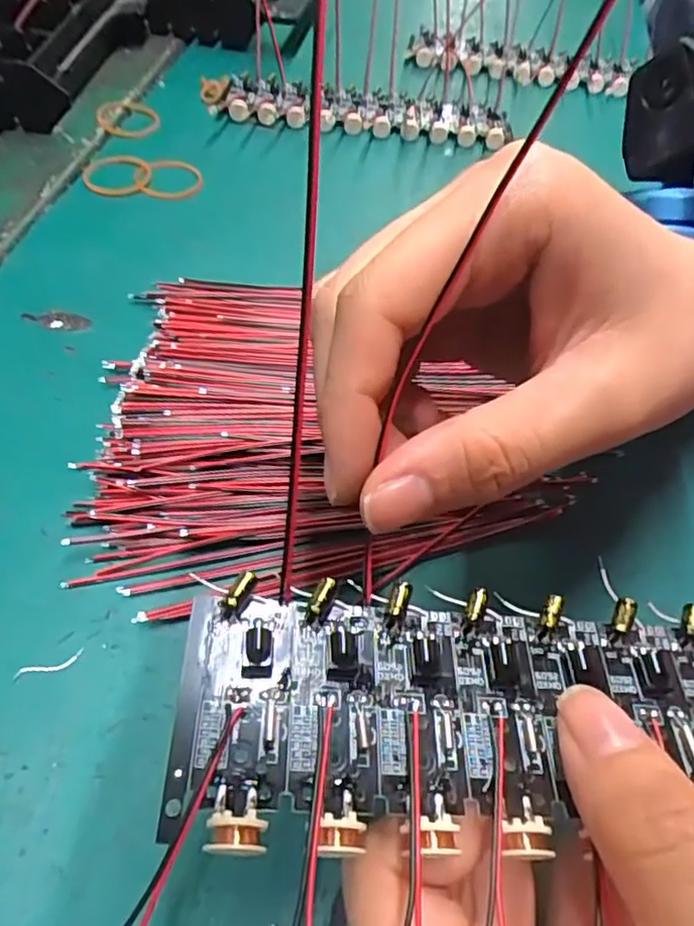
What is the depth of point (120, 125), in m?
0.34
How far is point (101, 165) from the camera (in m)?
0.31
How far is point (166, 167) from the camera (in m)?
0.31
